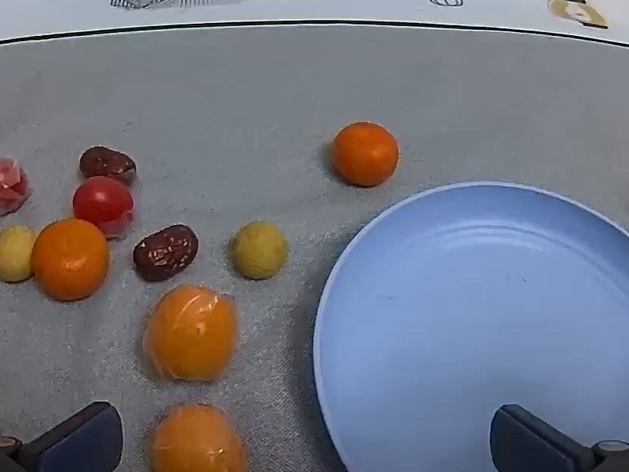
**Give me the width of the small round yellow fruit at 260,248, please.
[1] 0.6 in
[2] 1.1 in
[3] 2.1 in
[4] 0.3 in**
[2] 1.1 in

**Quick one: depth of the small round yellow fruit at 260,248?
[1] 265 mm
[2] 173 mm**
[1] 265 mm

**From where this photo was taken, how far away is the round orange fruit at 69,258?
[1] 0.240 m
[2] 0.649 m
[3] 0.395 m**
[1] 0.240 m

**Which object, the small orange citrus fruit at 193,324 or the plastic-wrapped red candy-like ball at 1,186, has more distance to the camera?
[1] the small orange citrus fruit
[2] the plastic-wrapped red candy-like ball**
[2] the plastic-wrapped red candy-like ball

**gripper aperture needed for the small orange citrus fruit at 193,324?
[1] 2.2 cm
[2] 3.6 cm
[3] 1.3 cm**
[2] 3.6 cm

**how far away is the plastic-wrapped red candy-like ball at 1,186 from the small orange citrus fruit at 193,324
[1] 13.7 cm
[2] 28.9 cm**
[1] 13.7 cm

